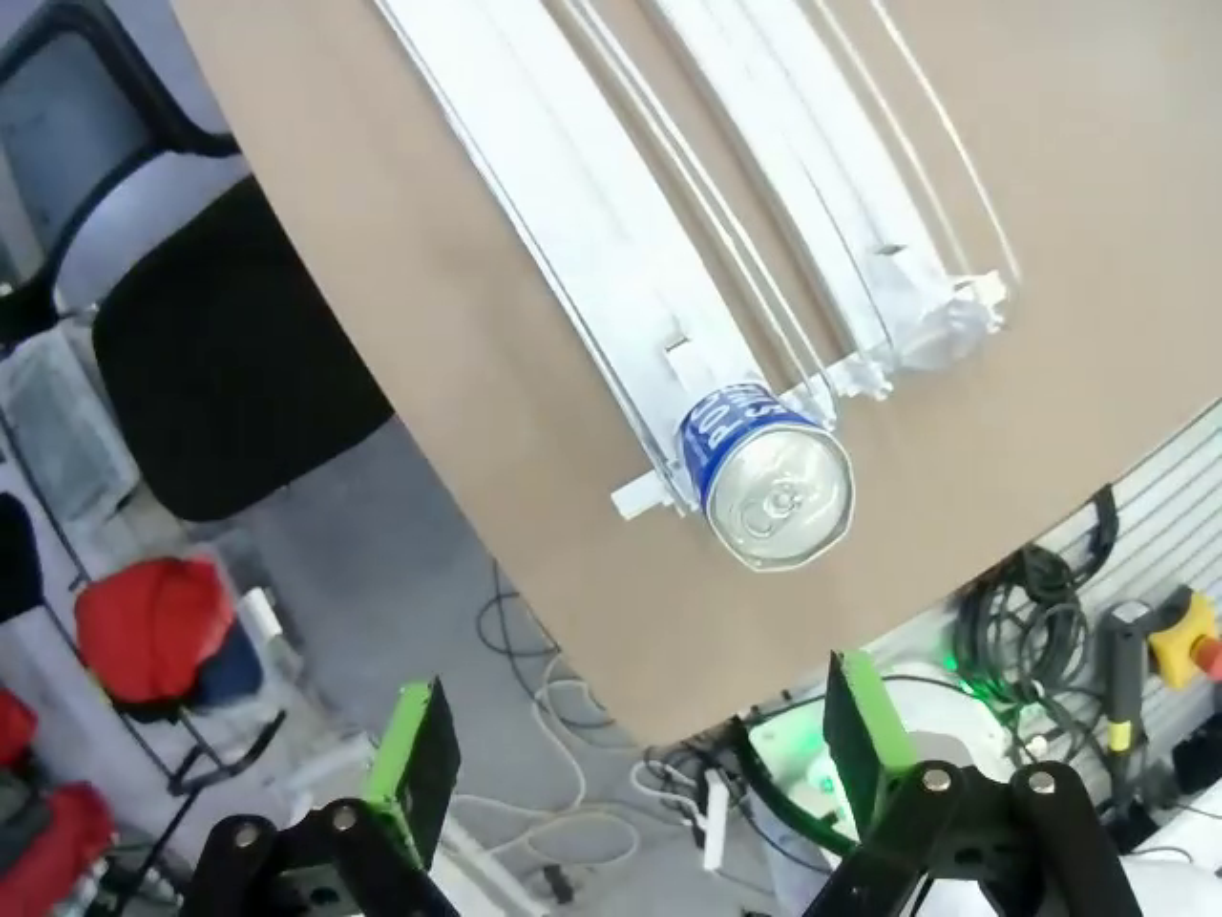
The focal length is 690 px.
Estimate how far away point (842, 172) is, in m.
0.316
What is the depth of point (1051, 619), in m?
0.538
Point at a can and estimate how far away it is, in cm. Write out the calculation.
Position in the image: (770, 472)
Edge pixels: (707, 516), (824, 429)
Span in the image = sqrt((824 - 707)^2 + (516 - 429)^2) = 146 px
Actual span: about 4.7 cm
Distance from the camera = focal length * actual span / span in the image = 690 * 4.7 / 146 = 22.2 cm
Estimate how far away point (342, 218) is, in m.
0.320
